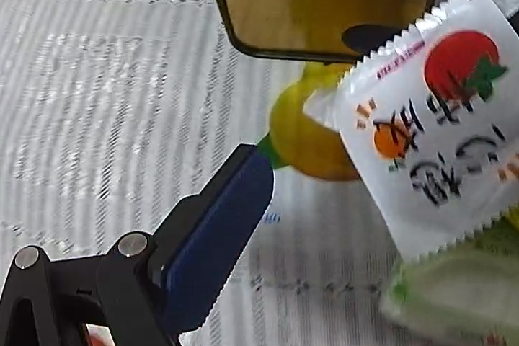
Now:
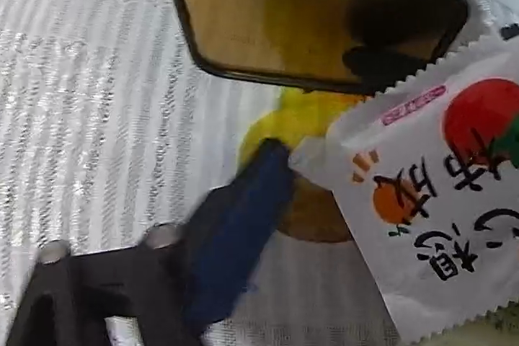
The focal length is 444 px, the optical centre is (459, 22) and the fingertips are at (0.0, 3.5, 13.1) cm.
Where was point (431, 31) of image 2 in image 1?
[417, 0]
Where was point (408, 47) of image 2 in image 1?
[403, 17]
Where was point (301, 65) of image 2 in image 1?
[321, 42]
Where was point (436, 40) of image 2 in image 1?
[422, 8]
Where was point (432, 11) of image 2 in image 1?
out of view
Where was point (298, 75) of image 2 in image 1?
[319, 51]
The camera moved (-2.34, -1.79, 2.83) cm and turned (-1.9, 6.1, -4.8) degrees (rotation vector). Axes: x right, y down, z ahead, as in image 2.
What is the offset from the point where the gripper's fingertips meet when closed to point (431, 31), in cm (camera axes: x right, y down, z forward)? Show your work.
Same point in image 1: (417, 0)
Lens distortion: small
Without the rotation = (417, 0) rotated by (1.9, -6.1, 4.8) degrees = (371, -21)
Shift in x = 371 - 431 = -60 px
Pixels from centre = 371 - 459 = -88 px
Depth = (focal length * move right - pixels from centre * move ahead) / shift = (444 * (-2.34) - (-88) * 2.83) / (-60) = (-1038.96 - (-249.04)) / (-60) = -789.92 / (-60) = 13.2 cm
Right of the camera = (x - centre x) * depth / focal length = (431 - 459) * 13.2 / 444 = -0.8 cm
Down from the camera = (y - centre y) * depth / focal length = (31 - 22) * 13.2 / 444 = 0.3 cm
Offset = (right, down, depth) - fingertips = (-0.8, 0.3, 13.2) - (0.0, 3.5, 13.1) = (-0.8, -3.2, 0.1) cm
Would closing now pinch that exact spot? no
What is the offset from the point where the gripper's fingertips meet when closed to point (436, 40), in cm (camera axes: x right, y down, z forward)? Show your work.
Same point in image 1: (422, 8)
Lens distortion: small
Without the rotation = (422, 8) rotated by (1.9, -6.1, 4.8) degrees = (376, -12)
Shift in x = 376 - 436 = -60 px
Pixels from centre = 376 - 459 = -83 px
Depth = (focal length * move right - pixels from centre * move ahead) / shift = (444 * (-2.34) - (-83) * 2.83) / (-60) = (-1038.96 - (-234.89)) / (-60) = -804.07 / (-60) = 13.4 cm
Right of the camera = (x - centre x) * depth / focal length = (436 - 459) * 13.4 / 444 = -0.7 cm
Down from the camera = (y - centre y) * depth / focal length = (40 - 22) * 13.4 / 444 = 0.5 cm
Offset = (right, down, depth) - fingertips = (-0.7, 0.5, 13.4) - (0.0, 3.5, 13.1) = (-0.7, -3.0, 0.3) cm
Would closing now pinch that exact spot? no
